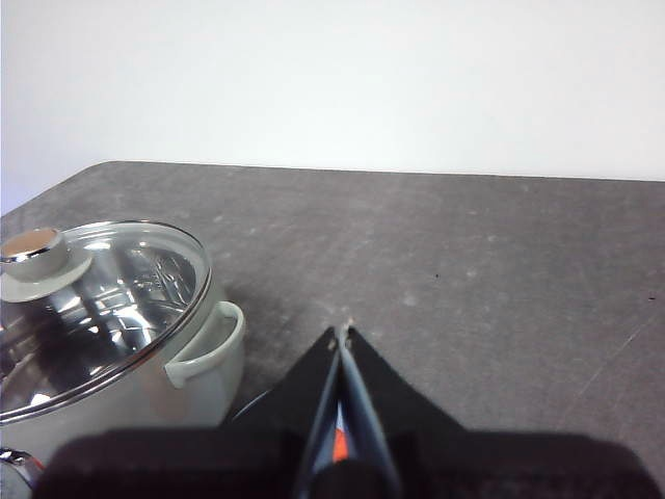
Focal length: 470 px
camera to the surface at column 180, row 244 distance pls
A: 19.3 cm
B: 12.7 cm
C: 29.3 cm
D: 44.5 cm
D
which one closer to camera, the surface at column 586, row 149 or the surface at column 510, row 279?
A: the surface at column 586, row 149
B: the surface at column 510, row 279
B
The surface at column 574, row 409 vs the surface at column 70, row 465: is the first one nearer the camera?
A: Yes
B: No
B
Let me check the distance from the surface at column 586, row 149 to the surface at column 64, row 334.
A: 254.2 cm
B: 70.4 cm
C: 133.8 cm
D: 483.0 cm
B
